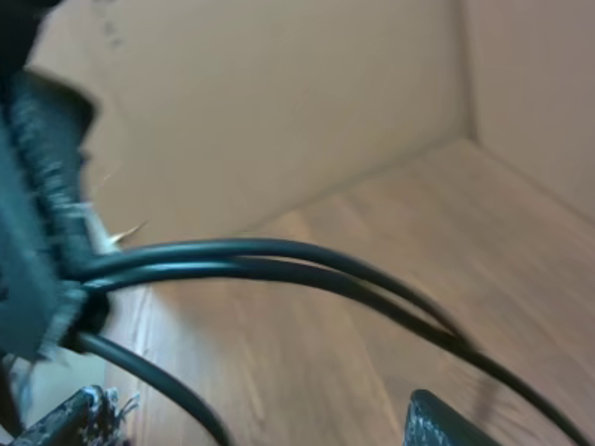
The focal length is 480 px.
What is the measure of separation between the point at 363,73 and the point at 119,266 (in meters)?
0.89

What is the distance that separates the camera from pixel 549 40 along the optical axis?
67.6 cm

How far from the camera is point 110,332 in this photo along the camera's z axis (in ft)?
2.92

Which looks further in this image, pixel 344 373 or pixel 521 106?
pixel 521 106

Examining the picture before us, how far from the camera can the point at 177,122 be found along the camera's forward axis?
884 millimetres

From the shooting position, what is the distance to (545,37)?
683mm

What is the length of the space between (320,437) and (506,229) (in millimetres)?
432

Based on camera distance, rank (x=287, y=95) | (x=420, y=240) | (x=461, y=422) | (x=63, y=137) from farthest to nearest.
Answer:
(x=287, y=95)
(x=420, y=240)
(x=63, y=137)
(x=461, y=422)

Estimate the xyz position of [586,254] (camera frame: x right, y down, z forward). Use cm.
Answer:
(39.6, 4.4, 68.4)

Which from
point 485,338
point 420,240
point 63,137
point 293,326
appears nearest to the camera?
point 63,137

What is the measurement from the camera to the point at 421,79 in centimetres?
96.2

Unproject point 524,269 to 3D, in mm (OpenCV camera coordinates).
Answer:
(319, 67, 699)

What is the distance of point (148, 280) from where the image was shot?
10.4 cm

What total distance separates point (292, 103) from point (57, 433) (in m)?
0.89

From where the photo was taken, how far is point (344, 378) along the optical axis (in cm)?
64.8

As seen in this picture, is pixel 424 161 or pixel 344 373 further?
pixel 424 161

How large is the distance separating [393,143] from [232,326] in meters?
0.50

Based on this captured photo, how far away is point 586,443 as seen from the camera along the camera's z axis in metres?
0.48

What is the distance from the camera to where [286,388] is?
66.5 cm

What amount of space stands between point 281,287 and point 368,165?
34.9cm

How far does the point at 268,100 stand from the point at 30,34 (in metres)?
0.79

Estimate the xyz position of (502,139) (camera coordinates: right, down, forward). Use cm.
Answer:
(36.5, -15.0, 89.3)

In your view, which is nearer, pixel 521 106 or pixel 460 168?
pixel 521 106
